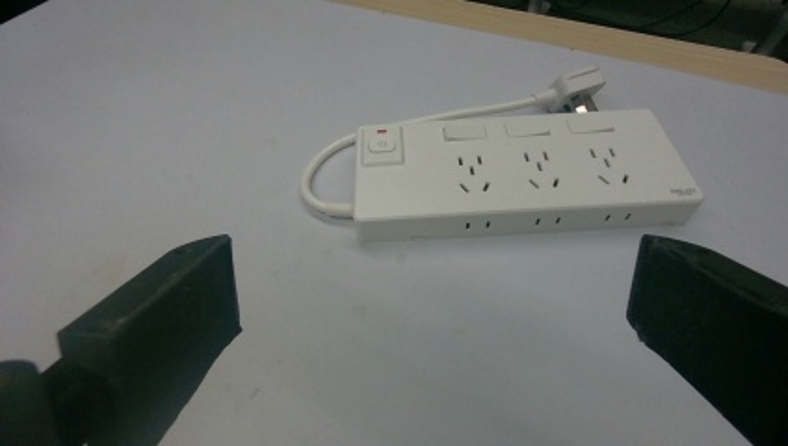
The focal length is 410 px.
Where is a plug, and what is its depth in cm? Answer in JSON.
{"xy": [573, 88], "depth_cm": 29.4}
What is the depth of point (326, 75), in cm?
37.6
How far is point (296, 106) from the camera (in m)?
0.35
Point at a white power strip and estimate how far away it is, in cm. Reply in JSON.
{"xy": [549, 171], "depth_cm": 25.8}
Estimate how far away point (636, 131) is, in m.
0.28
